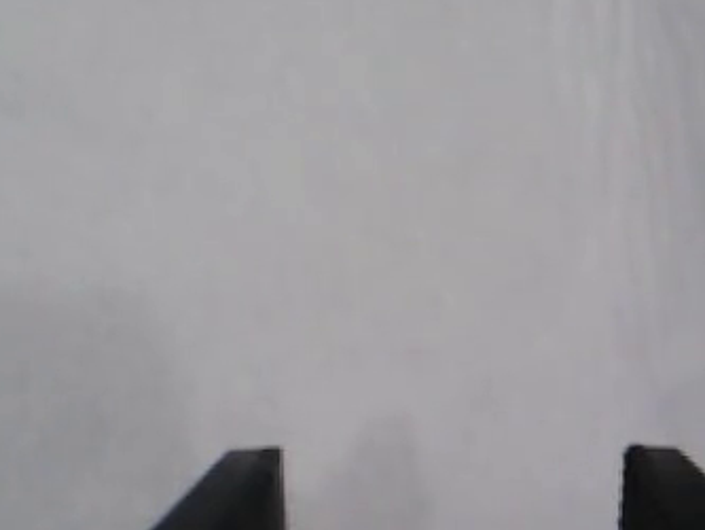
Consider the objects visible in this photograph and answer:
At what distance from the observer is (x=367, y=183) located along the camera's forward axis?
24.5cm

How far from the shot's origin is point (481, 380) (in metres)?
0.24

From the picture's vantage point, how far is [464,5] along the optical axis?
28.7 centimetres

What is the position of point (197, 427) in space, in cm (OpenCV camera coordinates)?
(-2.9, 3.0, 20.1)

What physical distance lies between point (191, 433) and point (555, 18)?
0.17 m

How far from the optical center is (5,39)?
217mm

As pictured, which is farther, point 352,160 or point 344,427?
point 352,160

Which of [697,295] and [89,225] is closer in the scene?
[89,225]

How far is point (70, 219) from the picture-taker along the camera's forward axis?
0.21 m

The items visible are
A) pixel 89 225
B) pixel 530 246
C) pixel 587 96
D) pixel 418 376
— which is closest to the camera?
pixel 89 225

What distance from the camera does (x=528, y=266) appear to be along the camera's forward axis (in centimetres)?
25.8

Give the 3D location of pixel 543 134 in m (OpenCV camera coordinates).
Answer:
(0.052, -0.036, 0.281)

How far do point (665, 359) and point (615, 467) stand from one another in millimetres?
38

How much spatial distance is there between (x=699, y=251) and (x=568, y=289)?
0.179 ft

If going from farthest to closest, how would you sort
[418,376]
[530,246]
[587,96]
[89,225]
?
[587,96], [530,246], [418,376], [89,225]

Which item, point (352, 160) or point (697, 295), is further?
point (697, 295)

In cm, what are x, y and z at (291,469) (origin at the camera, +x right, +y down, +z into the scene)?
(-1.2, 4.0, 20.6)

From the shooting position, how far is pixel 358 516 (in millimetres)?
208

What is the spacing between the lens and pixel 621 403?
0.828 ft

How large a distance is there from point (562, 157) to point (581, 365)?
0.06 m

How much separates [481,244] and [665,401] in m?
0.06

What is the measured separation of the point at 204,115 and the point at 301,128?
0.92 inches

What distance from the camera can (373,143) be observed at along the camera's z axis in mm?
251
